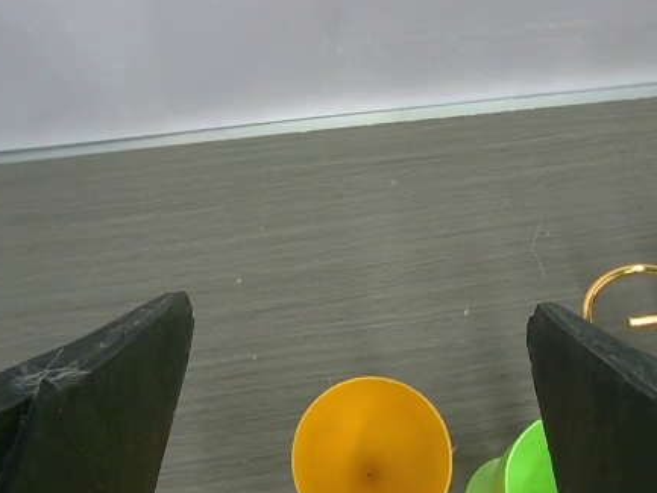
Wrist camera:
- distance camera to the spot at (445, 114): 0.61 meters
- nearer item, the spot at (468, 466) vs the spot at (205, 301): the spot at (468, 466)
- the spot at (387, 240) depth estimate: 0.55 meters
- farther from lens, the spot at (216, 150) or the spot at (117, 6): the spot at (216, 150)
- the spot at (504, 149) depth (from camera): 0.58 meters
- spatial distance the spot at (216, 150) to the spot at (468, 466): 0.37 meters
